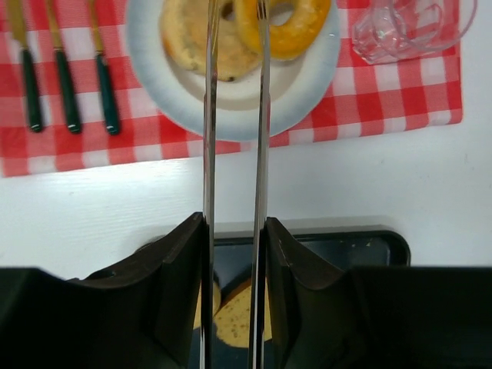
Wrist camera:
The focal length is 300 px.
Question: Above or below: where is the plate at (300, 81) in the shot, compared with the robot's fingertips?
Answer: above

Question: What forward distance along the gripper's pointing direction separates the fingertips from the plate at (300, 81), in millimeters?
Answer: 201

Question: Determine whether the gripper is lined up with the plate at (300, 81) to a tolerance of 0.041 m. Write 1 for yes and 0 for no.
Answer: 0

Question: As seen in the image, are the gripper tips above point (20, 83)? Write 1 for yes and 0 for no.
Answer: 0

